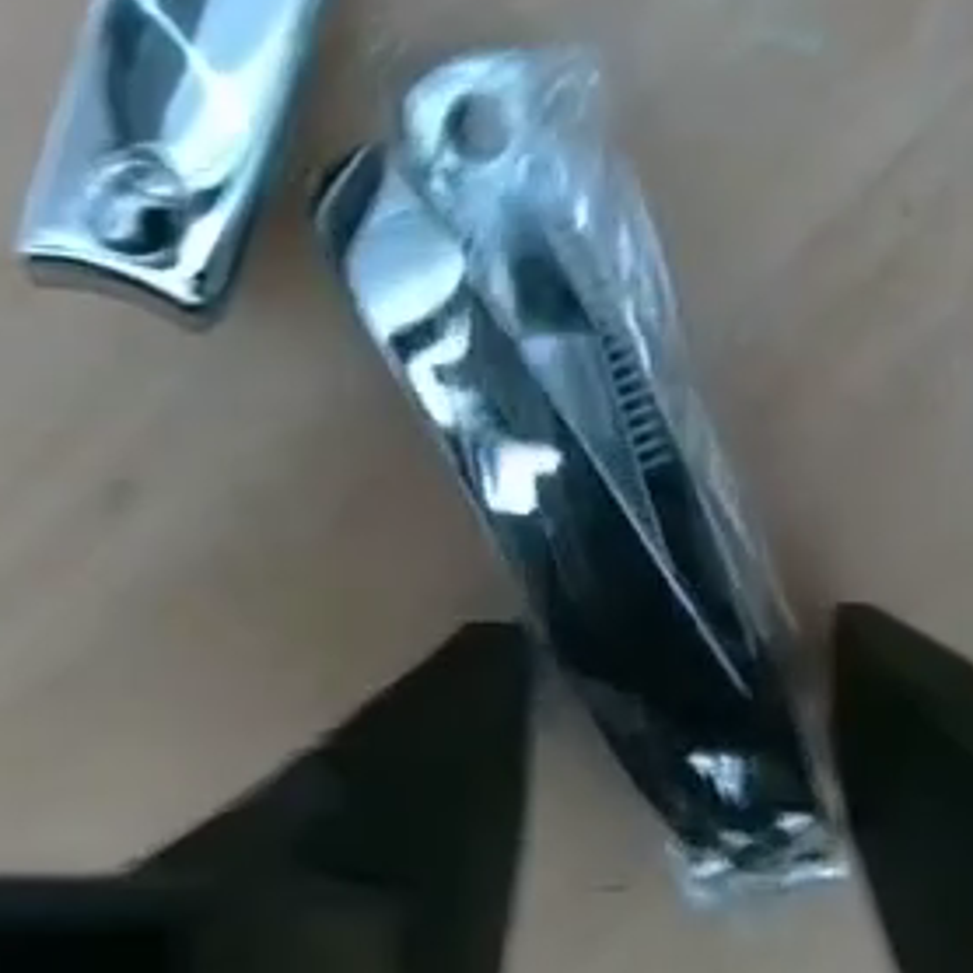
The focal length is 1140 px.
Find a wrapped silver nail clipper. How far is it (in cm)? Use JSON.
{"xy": [575, 470], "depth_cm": 9.1}
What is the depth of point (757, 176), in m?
0.097
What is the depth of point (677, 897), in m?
0.116
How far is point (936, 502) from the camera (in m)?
0.106
